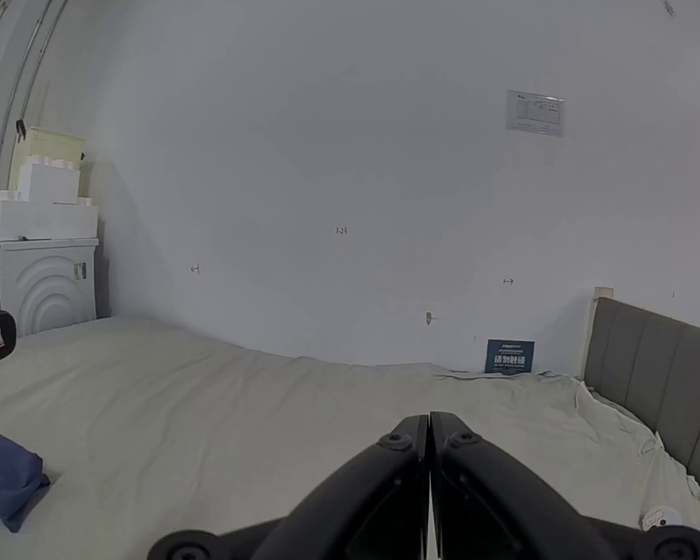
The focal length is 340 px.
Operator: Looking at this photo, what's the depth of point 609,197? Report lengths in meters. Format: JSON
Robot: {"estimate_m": 0.975}
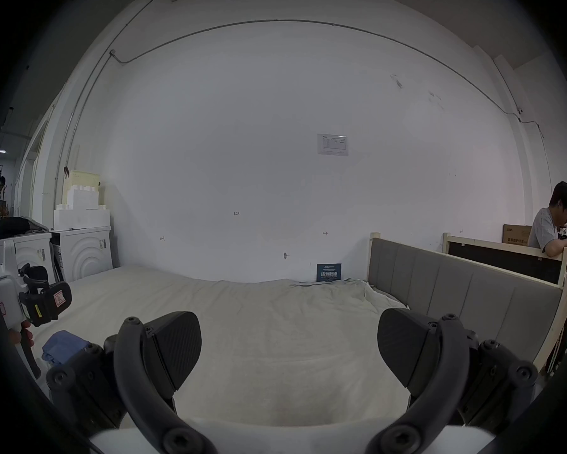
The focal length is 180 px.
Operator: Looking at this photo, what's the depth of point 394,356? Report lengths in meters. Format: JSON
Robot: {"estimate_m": 0.066}
